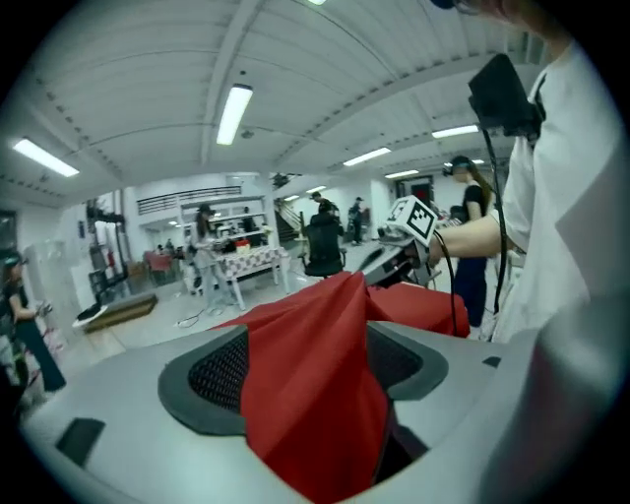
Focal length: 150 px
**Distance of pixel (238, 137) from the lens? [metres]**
2.13

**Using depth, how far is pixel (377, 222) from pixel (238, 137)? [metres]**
4.94

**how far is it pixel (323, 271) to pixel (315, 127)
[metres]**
2.57

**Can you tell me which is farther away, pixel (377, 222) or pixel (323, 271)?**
pixel (377, 222)

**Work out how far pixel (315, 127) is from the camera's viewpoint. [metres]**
2.23

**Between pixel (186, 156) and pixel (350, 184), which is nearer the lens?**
pixel (186, 156)

